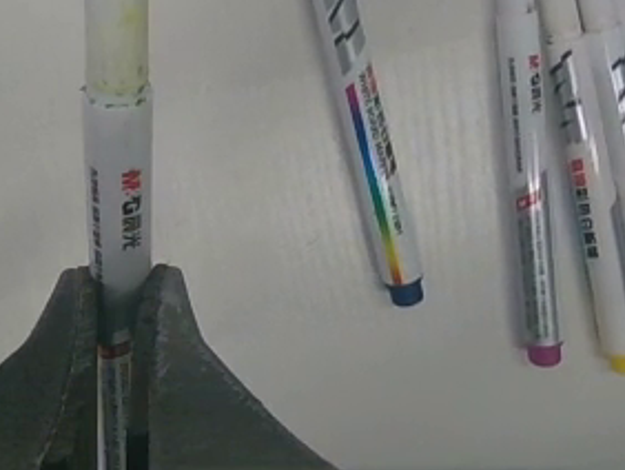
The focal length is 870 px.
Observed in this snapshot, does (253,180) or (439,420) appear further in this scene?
(439,420)

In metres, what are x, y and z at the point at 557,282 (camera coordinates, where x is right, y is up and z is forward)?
(0.067, -0.012, 0.255)

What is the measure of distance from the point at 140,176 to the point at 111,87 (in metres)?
0.02

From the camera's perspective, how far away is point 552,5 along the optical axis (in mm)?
222

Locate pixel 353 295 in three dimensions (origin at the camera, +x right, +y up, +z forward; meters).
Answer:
(0.010, -0.016, 0.244)

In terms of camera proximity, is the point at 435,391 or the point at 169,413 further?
the point at 435,391

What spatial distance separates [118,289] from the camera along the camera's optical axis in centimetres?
12.9

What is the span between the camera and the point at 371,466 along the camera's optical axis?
0.873 feet

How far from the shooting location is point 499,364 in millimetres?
263

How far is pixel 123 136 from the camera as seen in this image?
0.390ft

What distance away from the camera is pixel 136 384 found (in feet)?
0.32

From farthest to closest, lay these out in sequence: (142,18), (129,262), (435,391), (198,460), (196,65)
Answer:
(435,391) > (196,65) > (129,262) > (142,18) > (198,460)

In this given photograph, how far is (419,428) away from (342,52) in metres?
0.12

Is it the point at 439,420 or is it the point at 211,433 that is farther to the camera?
the point at 439,420

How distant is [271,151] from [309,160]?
0.034 feet

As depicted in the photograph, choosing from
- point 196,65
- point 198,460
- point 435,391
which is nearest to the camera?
point 198,460

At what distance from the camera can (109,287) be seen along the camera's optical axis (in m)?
0.13

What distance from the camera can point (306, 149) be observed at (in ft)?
0.74

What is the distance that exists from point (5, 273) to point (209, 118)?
67 mm

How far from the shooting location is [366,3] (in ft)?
0.71

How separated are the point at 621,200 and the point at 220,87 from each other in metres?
0.11

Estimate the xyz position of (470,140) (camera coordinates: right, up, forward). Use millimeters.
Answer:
(41, 25, 236)

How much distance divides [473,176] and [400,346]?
52mm
